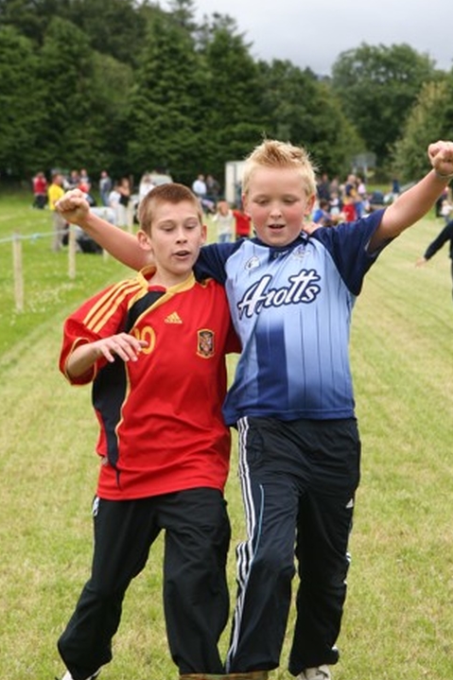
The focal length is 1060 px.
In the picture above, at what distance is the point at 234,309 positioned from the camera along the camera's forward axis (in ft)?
12.9

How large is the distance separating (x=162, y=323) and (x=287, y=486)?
0.75m

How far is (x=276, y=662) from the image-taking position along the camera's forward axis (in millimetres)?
3510

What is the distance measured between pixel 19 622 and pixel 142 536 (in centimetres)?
143

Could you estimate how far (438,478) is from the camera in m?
7.46

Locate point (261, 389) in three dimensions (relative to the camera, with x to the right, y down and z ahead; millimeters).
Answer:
(125, 176, 3799)

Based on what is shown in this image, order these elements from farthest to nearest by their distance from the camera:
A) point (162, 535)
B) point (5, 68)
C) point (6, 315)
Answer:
point (5, 68) > point (6, 315) > point (162, 535)

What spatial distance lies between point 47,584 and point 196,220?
2.35 meters

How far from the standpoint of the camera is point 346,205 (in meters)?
34.7

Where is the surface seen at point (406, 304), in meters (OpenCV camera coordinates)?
(3.21, -0.64, 18.86)

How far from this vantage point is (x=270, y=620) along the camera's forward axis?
11.5 feet

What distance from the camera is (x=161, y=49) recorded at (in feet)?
254

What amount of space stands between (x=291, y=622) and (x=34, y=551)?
5.55 feet

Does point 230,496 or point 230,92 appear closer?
point 230,496

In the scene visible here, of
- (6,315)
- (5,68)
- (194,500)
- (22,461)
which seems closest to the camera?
(194,500)

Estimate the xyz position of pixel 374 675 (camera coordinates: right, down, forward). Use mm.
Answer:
(606, 1379, 4346)

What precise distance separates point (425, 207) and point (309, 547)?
4.28 ft

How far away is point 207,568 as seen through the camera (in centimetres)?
360

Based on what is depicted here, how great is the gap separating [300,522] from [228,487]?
11.8 ft

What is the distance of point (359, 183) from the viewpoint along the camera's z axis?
50.5 meters

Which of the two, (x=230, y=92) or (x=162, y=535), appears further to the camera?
(x=230, y=92)

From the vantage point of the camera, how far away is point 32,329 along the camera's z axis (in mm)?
15064
